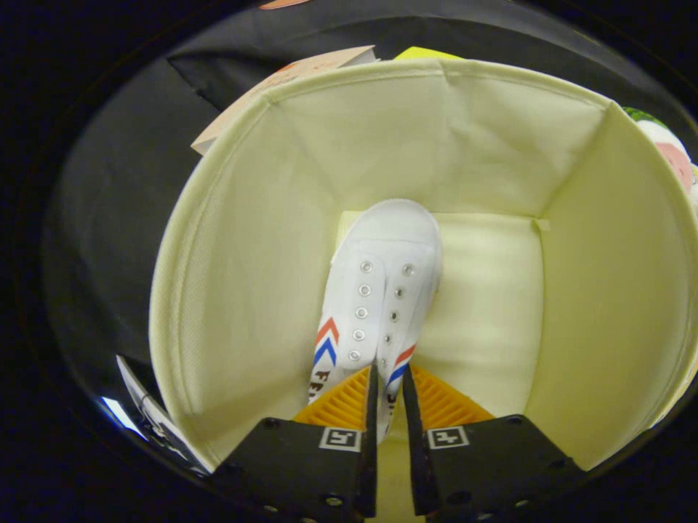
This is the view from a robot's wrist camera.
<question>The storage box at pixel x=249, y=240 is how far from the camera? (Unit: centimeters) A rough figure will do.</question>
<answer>around 12 centimeters</answer>
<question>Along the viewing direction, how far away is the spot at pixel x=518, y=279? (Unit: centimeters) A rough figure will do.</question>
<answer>around 16 centimeters</answer>
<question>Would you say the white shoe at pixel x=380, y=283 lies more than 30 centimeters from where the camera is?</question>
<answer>nope</answer>
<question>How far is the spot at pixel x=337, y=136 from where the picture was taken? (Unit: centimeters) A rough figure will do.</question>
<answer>around 13 centimeters</answer>
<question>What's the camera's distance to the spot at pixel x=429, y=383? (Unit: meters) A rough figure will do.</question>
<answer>around 0.11 meters</answer>
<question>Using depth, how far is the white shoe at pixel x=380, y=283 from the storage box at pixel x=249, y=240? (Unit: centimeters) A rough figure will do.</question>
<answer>around 8 centimeters</answer>
